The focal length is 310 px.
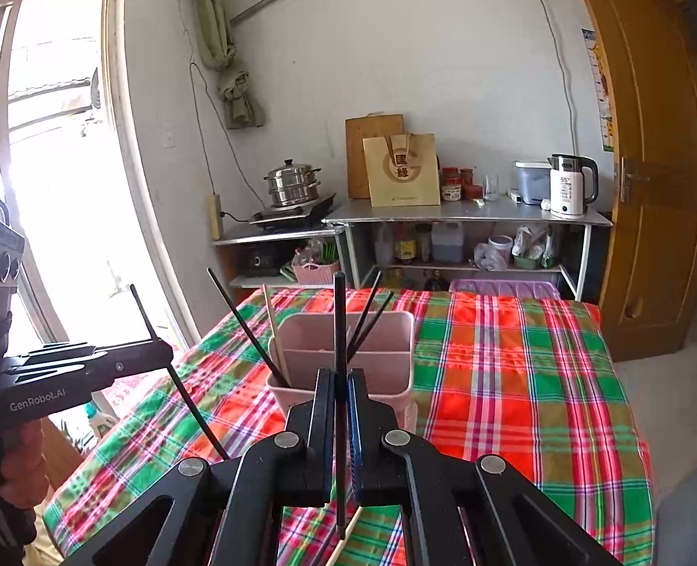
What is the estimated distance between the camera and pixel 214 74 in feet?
4.335

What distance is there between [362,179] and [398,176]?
0.319 m

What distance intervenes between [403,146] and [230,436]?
47.96 inches

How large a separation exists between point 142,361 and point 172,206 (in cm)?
138.2

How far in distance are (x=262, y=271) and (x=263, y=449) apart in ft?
5.226

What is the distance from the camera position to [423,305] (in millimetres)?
581

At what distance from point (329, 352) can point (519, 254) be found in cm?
134.2

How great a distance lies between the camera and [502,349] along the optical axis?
43.5cm

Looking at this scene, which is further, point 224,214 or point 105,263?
point 105,263

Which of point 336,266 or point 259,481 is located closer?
point 259,481

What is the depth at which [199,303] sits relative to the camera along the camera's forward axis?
145.8 cm

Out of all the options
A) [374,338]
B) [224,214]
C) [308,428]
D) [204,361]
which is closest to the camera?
[308,428]

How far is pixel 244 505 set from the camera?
0.156 ft

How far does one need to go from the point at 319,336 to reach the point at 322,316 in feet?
0.084

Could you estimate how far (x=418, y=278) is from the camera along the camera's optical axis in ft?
5.390

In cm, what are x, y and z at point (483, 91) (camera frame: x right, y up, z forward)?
(66.4, 94.4, 118.3)

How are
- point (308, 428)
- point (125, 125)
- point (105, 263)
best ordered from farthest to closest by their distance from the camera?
point (105, 263) → point (125, 125) → point (308, 428)

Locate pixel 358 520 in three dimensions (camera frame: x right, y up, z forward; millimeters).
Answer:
(13, -235, 238)

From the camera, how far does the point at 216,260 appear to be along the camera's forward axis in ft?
5.028

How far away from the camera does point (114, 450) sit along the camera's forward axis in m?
0.322

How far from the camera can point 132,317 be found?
8.059ft

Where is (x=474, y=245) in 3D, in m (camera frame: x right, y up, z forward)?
(0.646, 0.200, 1.483)
